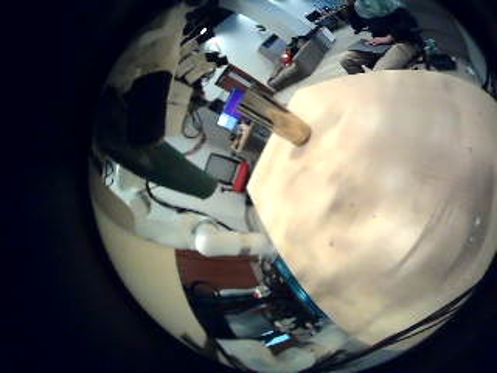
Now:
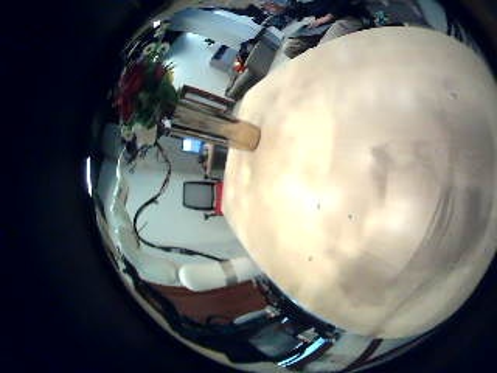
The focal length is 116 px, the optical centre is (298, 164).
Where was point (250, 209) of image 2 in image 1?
[283, 192]
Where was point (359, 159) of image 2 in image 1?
[388, 176]
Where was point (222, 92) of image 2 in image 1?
[265, 80]
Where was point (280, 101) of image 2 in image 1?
[333, 111]
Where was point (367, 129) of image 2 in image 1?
[399, 156]
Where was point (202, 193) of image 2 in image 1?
[225, 168]
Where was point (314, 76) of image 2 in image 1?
[368, 100]
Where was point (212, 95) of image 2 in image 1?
[254, 80]
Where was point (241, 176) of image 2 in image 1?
[280, 163]
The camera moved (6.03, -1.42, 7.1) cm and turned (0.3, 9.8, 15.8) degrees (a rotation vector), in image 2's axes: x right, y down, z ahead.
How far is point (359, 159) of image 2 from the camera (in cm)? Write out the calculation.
In image 1: (388, 176)
Lens distortion: too large to triangulate
Depth: about 16.7 cm
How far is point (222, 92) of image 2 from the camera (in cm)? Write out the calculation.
In image 1: (265, 80)
Lens distortion: too large to triangulate
Depth: about 286.1 cm
